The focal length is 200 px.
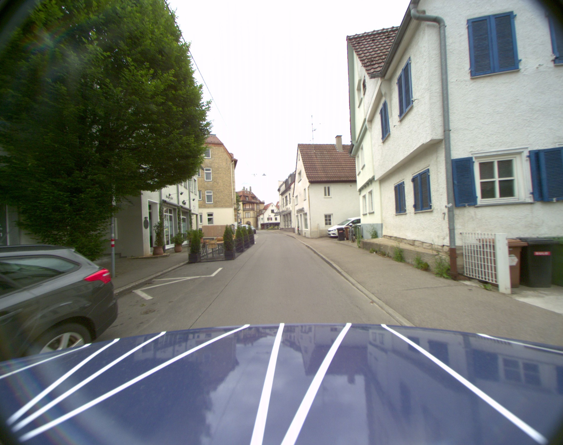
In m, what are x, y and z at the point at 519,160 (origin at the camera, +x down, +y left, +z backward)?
(-1.33, -4.92, -4.11)

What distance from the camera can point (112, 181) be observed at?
608 centimetres

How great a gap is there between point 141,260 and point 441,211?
11428 millimetres

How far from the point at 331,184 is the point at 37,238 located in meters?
17.0

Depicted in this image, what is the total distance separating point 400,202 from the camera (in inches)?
274

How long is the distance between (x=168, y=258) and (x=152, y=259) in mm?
776

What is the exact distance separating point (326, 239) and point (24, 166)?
628 inches

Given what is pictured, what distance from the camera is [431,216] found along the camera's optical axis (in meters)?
4.98

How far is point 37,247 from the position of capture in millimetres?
5379

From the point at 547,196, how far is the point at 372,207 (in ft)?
23.9

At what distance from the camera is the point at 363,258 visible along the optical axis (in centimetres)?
776

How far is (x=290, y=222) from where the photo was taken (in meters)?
33.8

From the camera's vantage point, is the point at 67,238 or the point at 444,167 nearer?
the point at 444,167

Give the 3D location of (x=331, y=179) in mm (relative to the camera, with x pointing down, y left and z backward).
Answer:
(-4051, -4427, -17770)

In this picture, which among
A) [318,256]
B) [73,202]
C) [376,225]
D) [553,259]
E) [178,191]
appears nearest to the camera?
[553,259]

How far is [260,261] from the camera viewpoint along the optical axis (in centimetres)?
863

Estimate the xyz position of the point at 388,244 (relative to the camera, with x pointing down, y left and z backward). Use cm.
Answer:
(80, -437, -812)

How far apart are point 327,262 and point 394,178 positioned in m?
4.00

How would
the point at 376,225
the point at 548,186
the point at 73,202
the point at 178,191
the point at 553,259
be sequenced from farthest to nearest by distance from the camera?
the point at 178,191
the point at 376,225
the point at 73,202
the point at 548,186
the point at 553,259

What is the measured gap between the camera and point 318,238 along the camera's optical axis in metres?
17.5

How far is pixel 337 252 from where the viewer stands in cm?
948

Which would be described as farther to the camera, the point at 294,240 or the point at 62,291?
the point at 294,240
